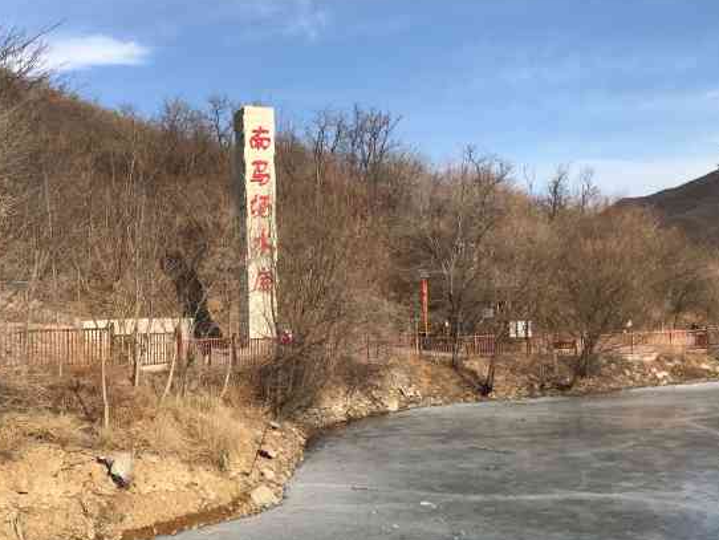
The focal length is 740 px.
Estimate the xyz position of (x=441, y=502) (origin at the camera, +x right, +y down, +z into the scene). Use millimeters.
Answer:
(1395, 3975, 12625)

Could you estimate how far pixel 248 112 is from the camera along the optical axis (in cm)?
2568

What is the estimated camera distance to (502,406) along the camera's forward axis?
25346 mm

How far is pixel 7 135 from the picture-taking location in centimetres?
2014

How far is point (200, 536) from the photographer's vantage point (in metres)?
10.9

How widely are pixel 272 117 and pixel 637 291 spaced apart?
632 inches

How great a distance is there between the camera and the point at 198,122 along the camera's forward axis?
49479mm

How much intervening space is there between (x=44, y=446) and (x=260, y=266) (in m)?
10.3

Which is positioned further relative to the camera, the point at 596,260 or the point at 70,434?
the point at 596,260

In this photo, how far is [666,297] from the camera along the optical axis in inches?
1756

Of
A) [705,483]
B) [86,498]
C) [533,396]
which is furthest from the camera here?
[533,396]

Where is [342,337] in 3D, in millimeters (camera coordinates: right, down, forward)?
(-487, 1972, 21530)

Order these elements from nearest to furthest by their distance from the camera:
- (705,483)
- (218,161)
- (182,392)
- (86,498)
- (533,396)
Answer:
(86,498)
(705,483)
(182,392)
(533,396)
(218,161)

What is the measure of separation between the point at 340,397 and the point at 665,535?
45.0 ft

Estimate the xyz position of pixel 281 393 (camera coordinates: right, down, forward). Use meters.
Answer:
(-2.13, 3.39, 20.22)

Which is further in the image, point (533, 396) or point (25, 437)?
point (533, 396)

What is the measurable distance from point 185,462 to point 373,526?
3.73 metres

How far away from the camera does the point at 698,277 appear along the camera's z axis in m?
45.7

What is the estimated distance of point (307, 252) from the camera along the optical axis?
20.8m

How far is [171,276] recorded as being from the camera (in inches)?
925

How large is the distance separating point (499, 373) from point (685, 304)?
2281 centimetres

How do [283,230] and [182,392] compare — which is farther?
[283,230]

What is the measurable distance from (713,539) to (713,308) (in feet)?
118
